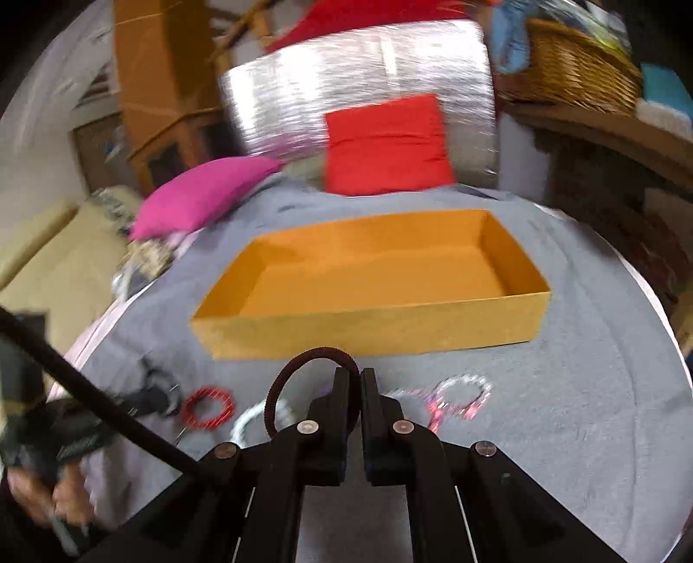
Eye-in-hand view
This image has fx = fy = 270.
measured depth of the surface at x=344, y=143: 768 mm
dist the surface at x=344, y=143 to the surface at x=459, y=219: 615 mm
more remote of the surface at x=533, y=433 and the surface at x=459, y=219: The surface at x=459, y=219
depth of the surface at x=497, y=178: 819 mm
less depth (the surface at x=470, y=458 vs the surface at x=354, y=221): The surface at x=470, y=458
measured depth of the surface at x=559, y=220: 384 mm
